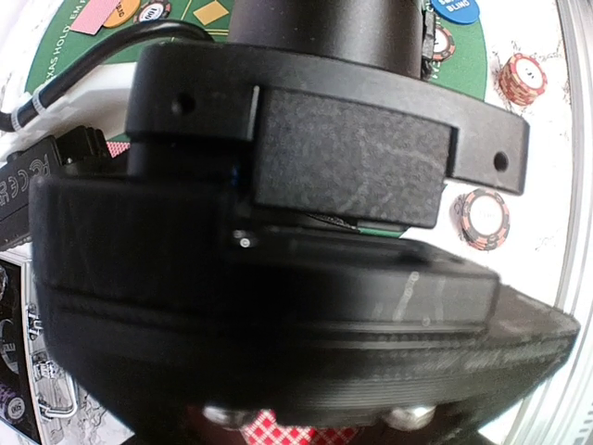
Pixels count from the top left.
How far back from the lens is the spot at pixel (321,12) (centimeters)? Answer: I'd estimate 5.6 cm.
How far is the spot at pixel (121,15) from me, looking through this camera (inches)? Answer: It's 9.0 in away.
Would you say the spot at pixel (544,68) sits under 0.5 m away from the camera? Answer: yes
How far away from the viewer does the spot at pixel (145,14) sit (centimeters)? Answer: About 22.8 cm.
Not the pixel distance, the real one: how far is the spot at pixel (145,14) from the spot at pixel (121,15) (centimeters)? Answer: About 3.1 cm, straight-line.
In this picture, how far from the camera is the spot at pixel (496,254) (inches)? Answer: 8.1 in, roughly.
